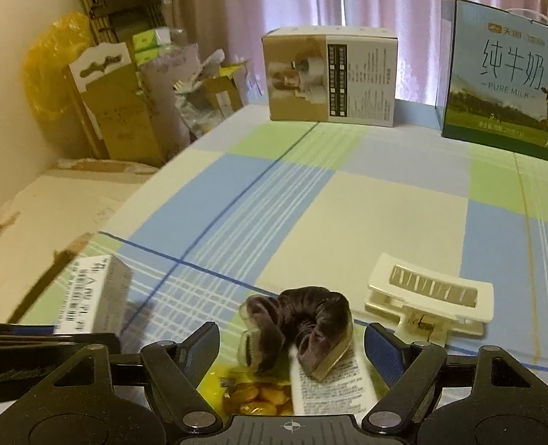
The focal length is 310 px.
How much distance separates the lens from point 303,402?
13.5 centimetres

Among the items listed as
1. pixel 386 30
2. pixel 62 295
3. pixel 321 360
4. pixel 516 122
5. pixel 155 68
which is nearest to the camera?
pixel 321 360

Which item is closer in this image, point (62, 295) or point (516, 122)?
point (62, 295)

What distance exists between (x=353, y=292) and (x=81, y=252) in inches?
10.39

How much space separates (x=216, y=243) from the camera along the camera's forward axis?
0.27 m

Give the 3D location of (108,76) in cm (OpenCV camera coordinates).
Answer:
(-60.7, -54.6, 95.9)

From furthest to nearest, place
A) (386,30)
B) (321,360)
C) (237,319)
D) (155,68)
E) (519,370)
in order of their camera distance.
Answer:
(155,68) > (386,30) > (237,319) > (321,360) > (519,370)

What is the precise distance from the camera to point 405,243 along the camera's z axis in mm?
242

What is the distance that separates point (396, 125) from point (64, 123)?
1.34 meters

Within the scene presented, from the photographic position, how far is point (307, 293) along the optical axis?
0.17 m

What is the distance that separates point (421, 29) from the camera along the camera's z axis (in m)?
1.02

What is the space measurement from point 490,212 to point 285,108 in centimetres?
30.6

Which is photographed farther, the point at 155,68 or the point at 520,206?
the point at 155,68

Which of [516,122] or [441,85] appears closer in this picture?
[516,122]

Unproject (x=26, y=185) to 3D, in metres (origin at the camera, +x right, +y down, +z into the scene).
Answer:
(-1.167, -0.208, 1.153)

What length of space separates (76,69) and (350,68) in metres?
1.13

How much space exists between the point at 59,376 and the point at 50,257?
894 mm

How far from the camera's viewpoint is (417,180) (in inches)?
12.14

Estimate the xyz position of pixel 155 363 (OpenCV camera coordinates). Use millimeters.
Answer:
(-34, 38, 78)

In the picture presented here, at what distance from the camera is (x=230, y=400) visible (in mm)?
149

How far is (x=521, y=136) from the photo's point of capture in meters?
0.33

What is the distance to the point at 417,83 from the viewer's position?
1164 millimetres

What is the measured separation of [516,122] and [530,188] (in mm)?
107
